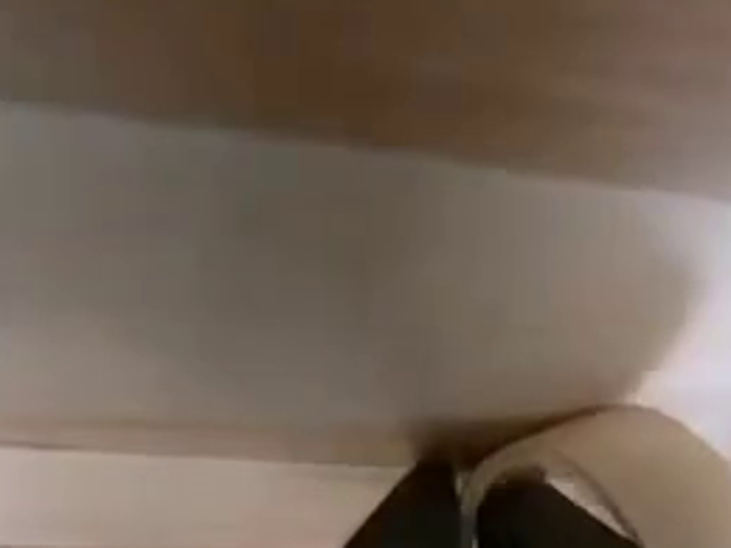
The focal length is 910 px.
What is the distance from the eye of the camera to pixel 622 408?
92 millimetres

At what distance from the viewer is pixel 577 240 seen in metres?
0.068

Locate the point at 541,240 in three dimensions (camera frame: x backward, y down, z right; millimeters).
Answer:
(-68, -2, 13)

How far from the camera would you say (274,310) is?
0.246ft

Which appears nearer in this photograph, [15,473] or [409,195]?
[409,195]

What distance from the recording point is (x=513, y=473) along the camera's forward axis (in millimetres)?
96

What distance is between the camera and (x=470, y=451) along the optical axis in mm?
101

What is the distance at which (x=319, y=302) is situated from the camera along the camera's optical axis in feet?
0.244

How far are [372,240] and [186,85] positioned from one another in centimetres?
1.9

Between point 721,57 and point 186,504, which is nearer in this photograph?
point 721,57

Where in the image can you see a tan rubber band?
[704,501]

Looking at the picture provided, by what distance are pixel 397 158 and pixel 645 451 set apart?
4.6cm

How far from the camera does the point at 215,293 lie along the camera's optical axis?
7.3 centimetres

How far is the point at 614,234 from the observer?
2.66 inches

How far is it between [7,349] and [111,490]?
34 millimetres

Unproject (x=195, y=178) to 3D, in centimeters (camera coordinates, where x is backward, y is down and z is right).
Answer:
(-6.1, -0.6, -1.1)

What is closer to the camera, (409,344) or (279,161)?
(279,161)
